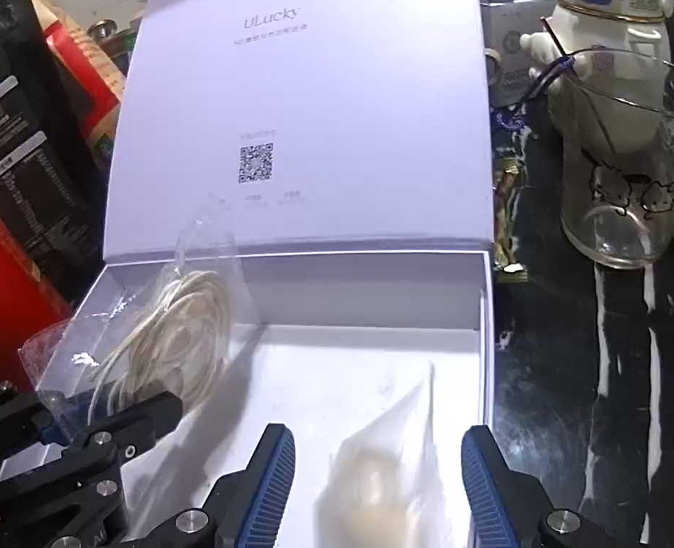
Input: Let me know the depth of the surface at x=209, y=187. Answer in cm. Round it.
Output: It's 22 cm away.
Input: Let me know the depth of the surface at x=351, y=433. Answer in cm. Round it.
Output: Its depth is about 19 cm.
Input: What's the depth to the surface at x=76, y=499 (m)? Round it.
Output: Its depth is about 0.10 m.
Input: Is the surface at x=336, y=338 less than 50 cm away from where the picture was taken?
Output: Yes.
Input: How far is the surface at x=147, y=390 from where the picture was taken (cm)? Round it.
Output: The depth is 16 cm.
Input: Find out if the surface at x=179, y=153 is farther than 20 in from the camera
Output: No.
